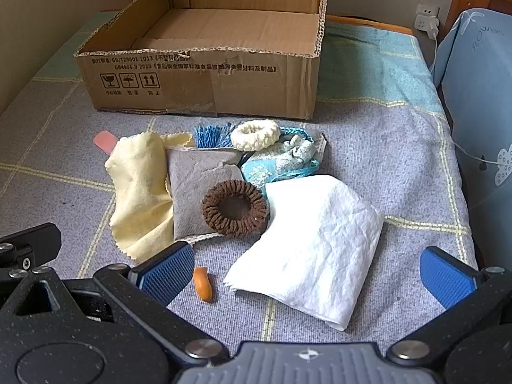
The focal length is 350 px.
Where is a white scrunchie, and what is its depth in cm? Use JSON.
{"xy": [254, 134], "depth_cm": 27.4}
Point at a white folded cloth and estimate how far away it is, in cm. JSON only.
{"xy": [315, 247], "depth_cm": 22.5}
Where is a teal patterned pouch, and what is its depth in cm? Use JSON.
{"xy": [283, 157], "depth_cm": 27.6}
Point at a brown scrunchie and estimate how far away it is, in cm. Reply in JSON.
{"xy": [235, 207], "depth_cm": 25.9}
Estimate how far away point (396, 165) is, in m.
0.322
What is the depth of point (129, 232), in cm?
24.0
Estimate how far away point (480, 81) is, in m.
0.840
